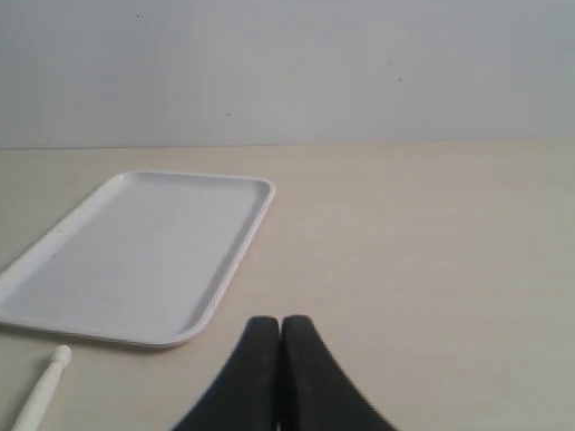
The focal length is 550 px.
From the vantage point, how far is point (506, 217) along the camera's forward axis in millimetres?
521

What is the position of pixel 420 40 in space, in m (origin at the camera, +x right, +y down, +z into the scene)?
(0.146, -0.192, 0.603)

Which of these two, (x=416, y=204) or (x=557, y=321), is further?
(x=416, y=204)

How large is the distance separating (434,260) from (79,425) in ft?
0.976

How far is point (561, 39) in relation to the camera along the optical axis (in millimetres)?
595

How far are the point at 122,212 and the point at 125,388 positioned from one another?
23.5cm

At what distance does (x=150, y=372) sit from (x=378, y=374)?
0.152 metres

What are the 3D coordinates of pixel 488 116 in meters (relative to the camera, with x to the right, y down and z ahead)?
(0.236, -0.116, 0.650)

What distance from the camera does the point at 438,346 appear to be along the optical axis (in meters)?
0.383

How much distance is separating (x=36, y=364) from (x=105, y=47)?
1.270ft

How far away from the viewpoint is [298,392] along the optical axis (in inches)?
3.38

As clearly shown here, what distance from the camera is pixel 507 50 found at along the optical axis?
60.5cm

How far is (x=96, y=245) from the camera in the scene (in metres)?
0.507

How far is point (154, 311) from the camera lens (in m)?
0.424

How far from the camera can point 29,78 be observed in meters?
0.656

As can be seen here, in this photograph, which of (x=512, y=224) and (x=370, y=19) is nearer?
(x=512, y=224)

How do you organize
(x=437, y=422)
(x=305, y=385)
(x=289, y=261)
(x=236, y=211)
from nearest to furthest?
(x=305, y=385) → (x=437, y=422) → (x=289, y=261) → (x=236, y=211)

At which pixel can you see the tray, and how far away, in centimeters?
(135, 253), 49.4 centimeters
